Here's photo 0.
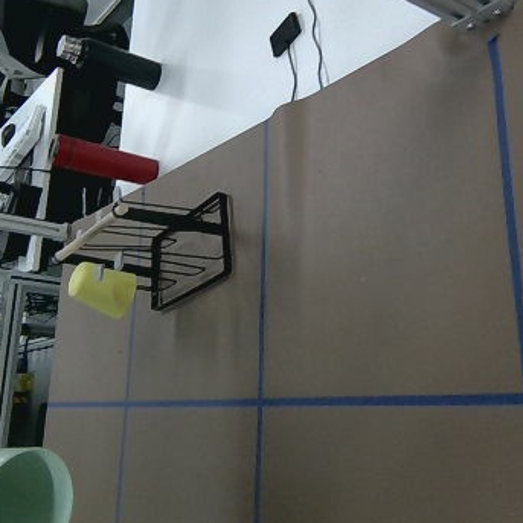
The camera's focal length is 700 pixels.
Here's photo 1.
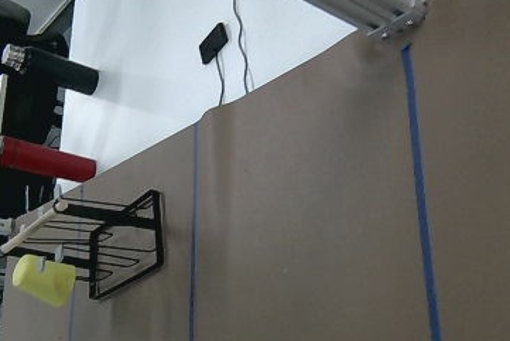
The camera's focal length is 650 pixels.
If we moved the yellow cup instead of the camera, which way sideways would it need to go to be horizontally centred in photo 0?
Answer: right
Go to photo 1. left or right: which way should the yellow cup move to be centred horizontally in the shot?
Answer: right
